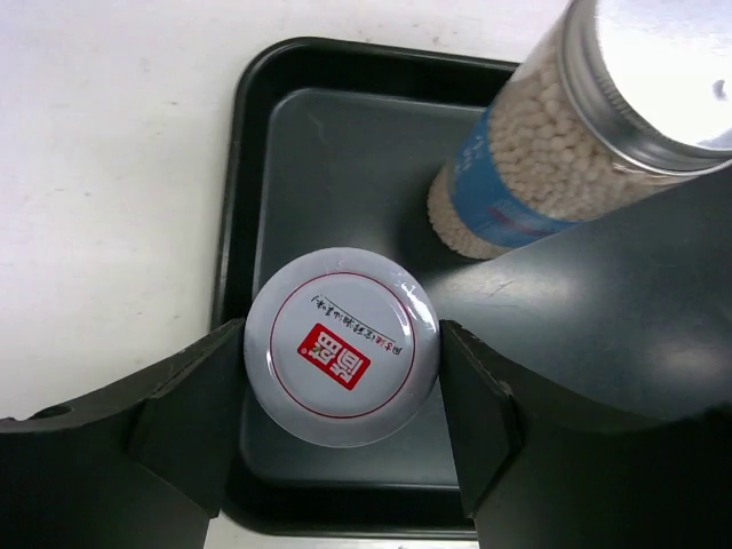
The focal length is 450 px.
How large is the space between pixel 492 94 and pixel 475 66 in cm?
2.2

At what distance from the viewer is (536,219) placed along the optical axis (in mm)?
161

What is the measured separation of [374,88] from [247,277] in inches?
4.94

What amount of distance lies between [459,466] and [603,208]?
9.4 centimetres

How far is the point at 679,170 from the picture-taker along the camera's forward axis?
0.362ft

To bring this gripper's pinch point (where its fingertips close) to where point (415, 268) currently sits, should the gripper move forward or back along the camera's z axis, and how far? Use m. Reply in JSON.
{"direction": "forward", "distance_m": 0.093}

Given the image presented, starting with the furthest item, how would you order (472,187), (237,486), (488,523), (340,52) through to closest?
1. (340,52)
2. (237,486)
3. (472,187)
4. (488,523)

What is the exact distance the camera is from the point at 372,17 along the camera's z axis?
25.7cm

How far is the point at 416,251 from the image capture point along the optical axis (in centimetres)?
24.3

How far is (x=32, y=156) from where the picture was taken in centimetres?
22.9

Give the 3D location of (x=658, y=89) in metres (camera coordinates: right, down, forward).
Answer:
(0.068, -0.043, 0.099)

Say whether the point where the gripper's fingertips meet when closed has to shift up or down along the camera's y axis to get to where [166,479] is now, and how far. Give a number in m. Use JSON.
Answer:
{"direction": "down", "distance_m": 0.022}

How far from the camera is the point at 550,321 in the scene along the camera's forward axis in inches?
9.70

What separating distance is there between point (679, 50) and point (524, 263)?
15.5 centimetres

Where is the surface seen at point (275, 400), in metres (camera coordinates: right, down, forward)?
(-0.024, 0.035, 0.128)

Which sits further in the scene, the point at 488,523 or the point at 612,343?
the point at 612,343

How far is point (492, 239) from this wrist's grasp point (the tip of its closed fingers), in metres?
0.089

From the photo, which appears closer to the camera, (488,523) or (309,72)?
(488,523)

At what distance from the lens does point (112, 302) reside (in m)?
0.224

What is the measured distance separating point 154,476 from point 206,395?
1.07 inches

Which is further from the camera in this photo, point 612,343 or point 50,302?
point 612,343

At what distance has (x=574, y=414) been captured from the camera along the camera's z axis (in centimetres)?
7.0

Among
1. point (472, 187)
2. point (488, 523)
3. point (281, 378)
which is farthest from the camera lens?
point (472, 187)

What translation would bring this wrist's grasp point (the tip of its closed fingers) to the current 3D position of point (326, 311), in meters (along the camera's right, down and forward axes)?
(-0.004, -0.008, -0.019)

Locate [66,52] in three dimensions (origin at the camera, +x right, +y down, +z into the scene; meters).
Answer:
(-0.156, -0.123, 0.237)

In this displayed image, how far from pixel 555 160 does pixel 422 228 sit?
0.389 feet

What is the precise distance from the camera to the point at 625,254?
0.839 ft
